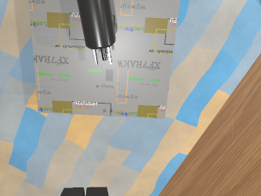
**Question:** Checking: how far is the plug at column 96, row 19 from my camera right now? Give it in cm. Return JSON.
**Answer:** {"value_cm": 22.5}

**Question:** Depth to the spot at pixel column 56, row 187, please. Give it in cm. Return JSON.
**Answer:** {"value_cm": 39.2}

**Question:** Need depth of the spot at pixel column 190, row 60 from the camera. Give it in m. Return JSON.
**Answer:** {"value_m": 0.313}

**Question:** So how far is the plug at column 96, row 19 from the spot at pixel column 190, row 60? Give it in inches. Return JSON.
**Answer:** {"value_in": 5.1}

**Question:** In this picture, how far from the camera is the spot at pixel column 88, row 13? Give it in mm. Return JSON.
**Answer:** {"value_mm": 224}

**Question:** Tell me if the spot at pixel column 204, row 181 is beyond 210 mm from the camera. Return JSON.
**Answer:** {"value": true}

